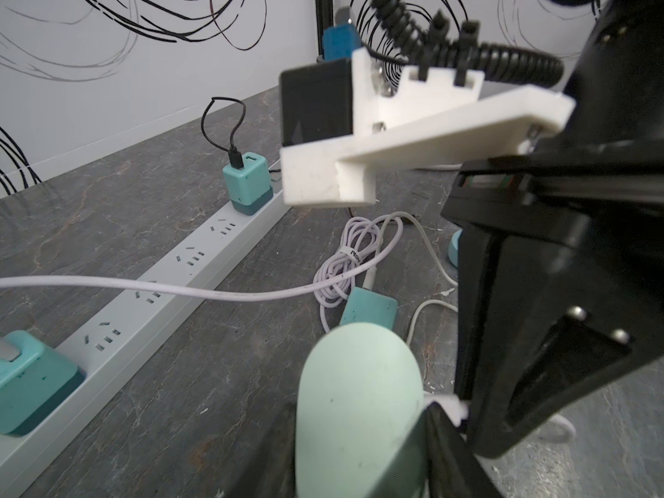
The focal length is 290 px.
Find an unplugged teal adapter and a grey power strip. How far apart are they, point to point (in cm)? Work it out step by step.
Unplugged teal adapter: at (368, 307), depth ≈ 23.1 cm
Grey power strip: at (167, 312), depth ≈ 23.8 cm
Difference in the image plane ≈ 16.7 cm
Depth difference = 23.8 − 23.1 = 0.7 cm
Distance = √(difference in the image plane² + depth difference²) = √(16.7² + 0.7²) = 16.7 cm
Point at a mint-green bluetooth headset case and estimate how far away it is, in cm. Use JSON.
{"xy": [357, 411], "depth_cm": 8.2}
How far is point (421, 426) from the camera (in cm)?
8.4
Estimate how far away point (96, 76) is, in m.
0.421
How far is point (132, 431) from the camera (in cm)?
20.3
